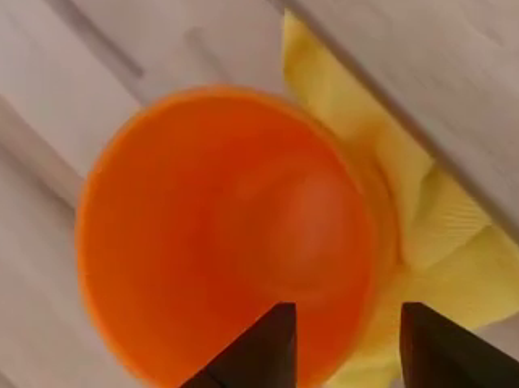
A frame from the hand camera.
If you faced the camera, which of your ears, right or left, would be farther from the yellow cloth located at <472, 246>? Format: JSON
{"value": "right"}

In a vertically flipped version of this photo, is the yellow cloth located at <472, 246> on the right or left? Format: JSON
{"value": "right"}

